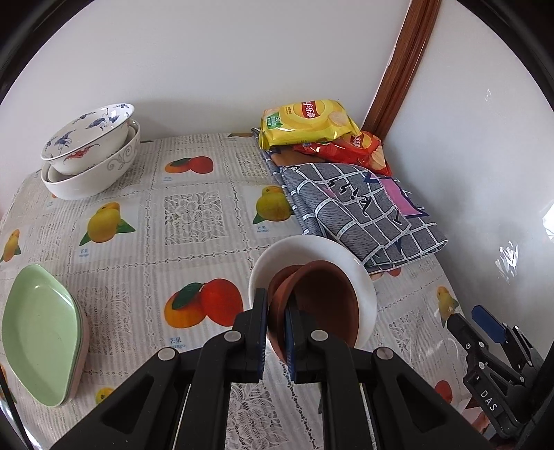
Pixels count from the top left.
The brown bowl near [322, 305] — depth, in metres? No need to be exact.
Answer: 0.13 metres
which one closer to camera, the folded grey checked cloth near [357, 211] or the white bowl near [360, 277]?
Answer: The white bowl
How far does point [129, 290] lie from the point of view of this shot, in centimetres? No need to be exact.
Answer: 19 centimetres
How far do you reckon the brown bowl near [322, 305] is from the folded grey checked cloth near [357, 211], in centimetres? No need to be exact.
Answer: 21 centimetres
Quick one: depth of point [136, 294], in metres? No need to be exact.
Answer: 0.19 metres
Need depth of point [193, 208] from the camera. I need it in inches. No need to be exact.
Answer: 11 inches
